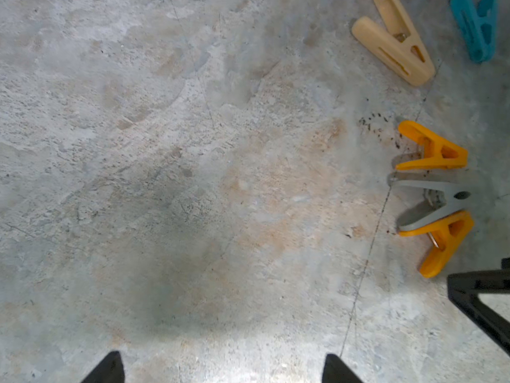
closer_to_gripper the grey clothespin vs the blue pin	the grey clothespin
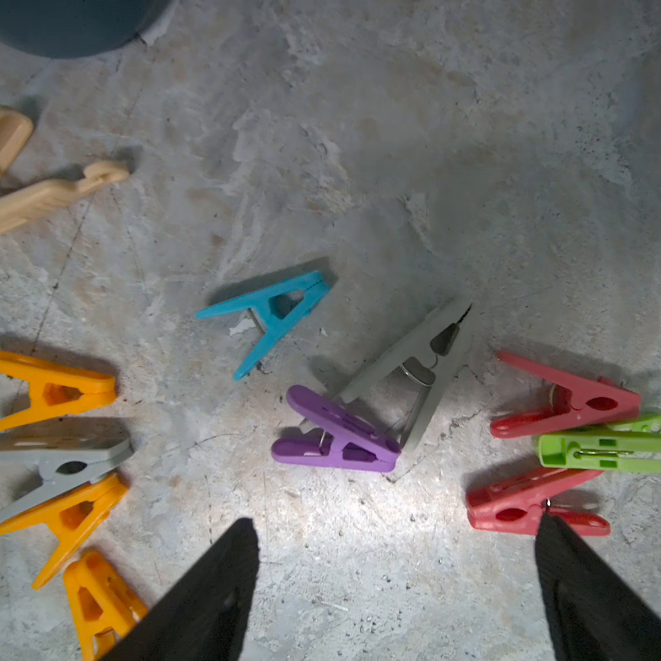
closer_to_gripper the grey peg located at (x=74, y=460) vs the purple peg located at (x=345, y=444)	the purple peg
